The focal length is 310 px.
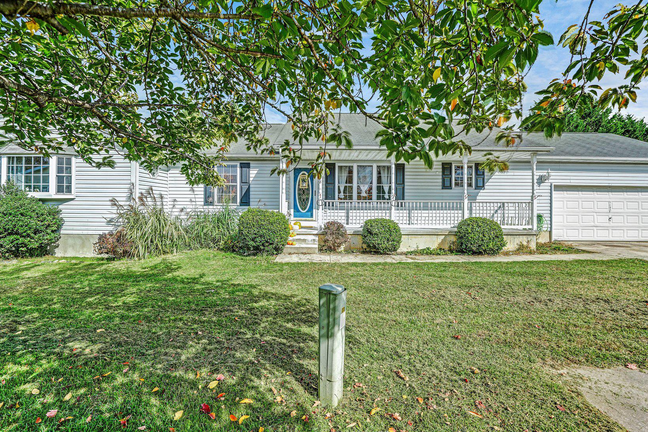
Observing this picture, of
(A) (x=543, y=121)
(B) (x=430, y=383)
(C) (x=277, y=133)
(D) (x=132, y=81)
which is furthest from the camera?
(C) (x=277, y=133)

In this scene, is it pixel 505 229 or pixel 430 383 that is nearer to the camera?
pixel 430 383

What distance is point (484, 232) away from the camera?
401 inches

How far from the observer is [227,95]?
419 centimetres

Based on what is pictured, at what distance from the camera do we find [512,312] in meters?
5.10

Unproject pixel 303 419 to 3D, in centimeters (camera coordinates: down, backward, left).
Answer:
(164, -260, 17)

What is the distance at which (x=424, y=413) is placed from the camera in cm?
269

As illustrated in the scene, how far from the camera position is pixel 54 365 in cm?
324

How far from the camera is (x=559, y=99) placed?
8.04 feet

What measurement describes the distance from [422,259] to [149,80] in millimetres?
8349

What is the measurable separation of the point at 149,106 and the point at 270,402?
3380mm

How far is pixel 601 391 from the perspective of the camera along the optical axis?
3.08 metres

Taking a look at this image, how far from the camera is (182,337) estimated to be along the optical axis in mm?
3946

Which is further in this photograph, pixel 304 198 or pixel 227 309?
pixel 304 198

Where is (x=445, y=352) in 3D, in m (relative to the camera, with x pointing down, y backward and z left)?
(1.58, -3.72, -1.41)

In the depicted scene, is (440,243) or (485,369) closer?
(485,369)

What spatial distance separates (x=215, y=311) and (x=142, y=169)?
7.75 metres

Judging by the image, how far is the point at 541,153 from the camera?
12.0 meters

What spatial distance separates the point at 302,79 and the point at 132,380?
3574mm

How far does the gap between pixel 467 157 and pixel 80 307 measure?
12.1 meters

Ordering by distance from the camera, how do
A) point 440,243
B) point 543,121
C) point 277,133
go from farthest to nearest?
point 277,133, point 440,243, point 543,121

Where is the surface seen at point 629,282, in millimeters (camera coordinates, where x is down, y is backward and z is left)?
(1410, -6999, -6686)

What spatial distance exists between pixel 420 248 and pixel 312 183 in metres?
4.82
